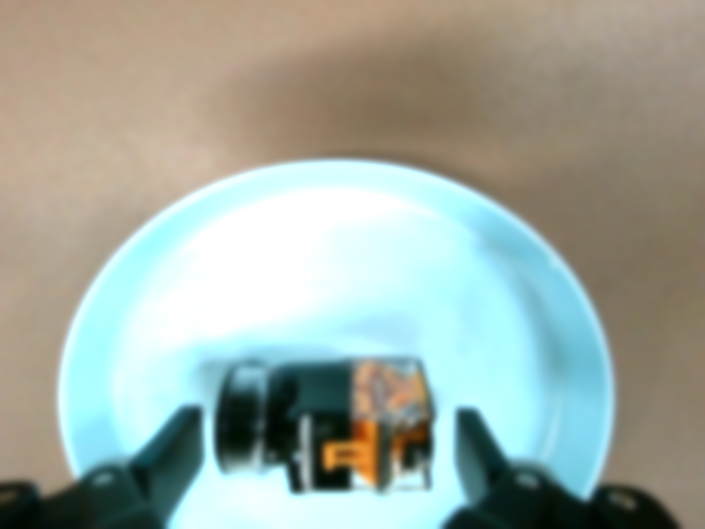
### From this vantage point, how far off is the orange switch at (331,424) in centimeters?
12.5 centimetres

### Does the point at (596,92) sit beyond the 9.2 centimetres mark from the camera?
yes

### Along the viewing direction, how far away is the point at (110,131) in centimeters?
13.4 centimetres

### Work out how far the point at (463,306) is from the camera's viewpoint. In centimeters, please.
14.7 centimetres

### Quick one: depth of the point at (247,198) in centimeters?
12.8 centimetres

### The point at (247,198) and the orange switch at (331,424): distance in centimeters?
7.1 centimetres

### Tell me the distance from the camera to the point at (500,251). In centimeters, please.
13.6 centimetres

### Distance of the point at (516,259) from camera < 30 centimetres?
yes

